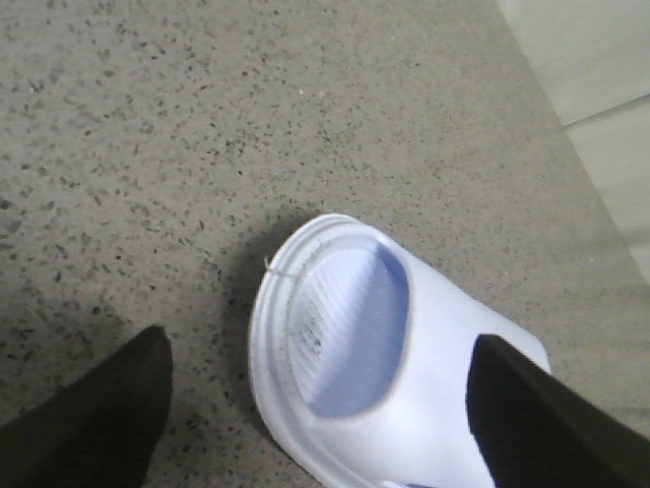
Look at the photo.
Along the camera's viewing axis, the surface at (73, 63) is 15 centimetres out.
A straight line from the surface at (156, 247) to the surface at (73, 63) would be 6 centimetres long.
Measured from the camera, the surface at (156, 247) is 16 centimetres away.
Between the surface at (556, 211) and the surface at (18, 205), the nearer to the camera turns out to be the surface at (18, 205).
